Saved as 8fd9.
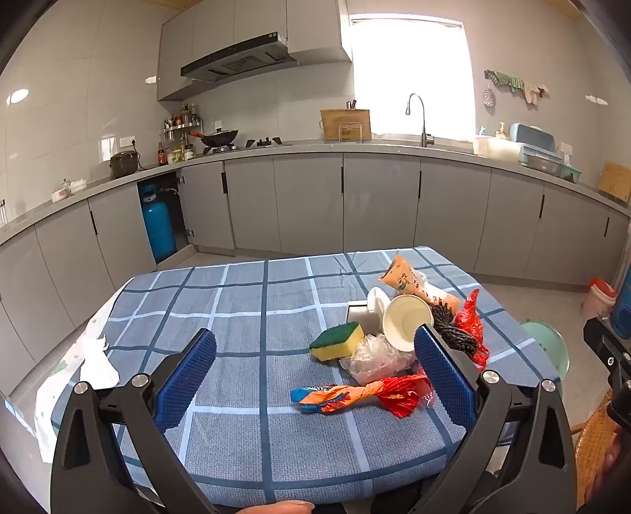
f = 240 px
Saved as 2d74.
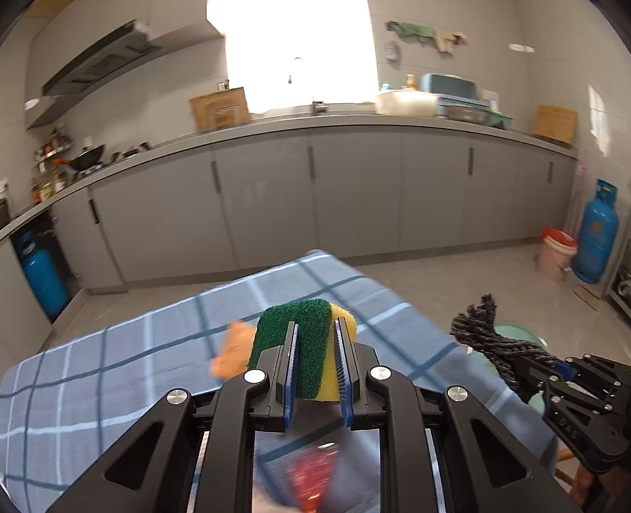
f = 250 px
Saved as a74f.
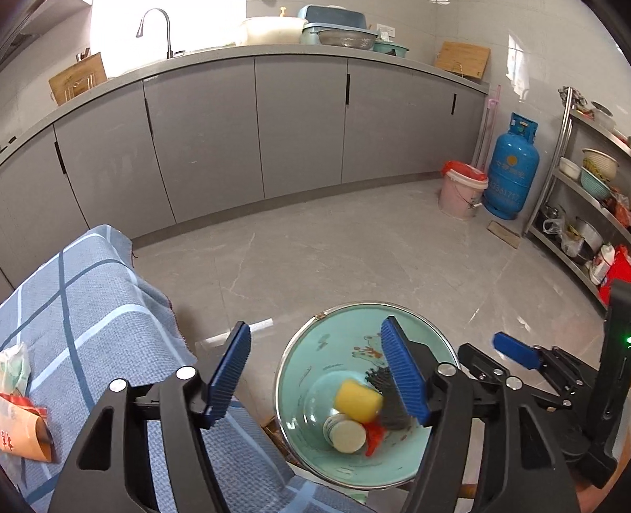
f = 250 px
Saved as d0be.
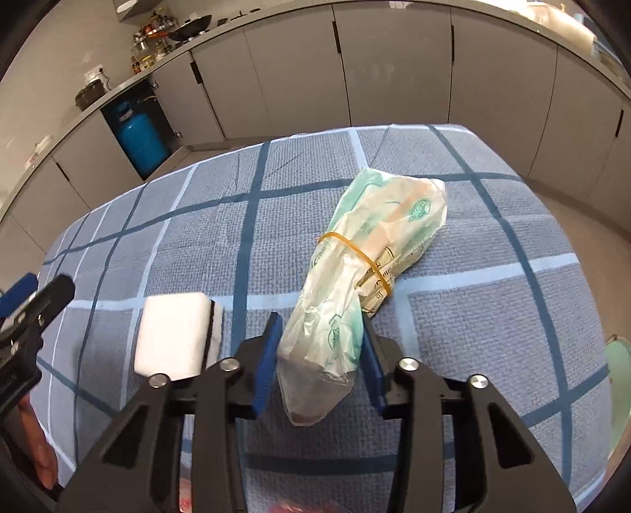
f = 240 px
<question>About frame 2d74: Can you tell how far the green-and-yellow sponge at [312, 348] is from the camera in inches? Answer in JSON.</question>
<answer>{"estimate_in": 4.3}</answer>
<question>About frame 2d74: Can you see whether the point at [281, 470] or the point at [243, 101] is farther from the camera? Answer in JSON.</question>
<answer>{"estimate": "point at [243, 101]"}</answer>
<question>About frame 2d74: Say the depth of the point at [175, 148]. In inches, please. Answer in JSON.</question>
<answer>{"estimate_in": 37.7}</answer>
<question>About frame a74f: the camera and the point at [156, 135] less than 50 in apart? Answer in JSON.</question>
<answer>{"estimate": true}</answer>
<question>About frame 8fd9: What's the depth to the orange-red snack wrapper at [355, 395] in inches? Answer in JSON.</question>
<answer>{"estimate_in": 9.9}</answer>
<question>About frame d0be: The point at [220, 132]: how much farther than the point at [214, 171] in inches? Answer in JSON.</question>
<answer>{"estimate_in": 40.2}</answer>
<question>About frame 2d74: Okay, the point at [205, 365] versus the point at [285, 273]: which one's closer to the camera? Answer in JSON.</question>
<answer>{"estimate": "point at [205, 365]"}</answer>
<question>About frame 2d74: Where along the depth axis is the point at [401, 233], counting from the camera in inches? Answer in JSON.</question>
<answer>{"estimate_in": 50.2}</answer>
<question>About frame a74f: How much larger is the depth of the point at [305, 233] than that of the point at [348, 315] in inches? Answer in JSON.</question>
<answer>{"estimate_in": 30.5}</answer>
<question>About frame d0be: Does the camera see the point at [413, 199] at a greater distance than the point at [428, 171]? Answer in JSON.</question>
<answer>{"estimate": false}</answer>
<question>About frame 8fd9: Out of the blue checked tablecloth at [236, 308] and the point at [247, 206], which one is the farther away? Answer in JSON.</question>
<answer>{"estimate": "point at [247, 206]"}</answer>
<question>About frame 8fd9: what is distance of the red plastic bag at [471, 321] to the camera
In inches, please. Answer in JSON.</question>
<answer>{"estimate_in": 13.5}</answer>
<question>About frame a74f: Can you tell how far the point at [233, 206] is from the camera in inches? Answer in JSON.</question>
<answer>{"estimate_in": 42.5}</answer>
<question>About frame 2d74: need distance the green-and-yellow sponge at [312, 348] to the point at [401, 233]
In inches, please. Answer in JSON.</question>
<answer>{"estimate_in": 49.6}</answer>
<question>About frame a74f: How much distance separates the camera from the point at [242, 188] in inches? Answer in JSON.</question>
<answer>{"estimate_in": 41.1}</answer>
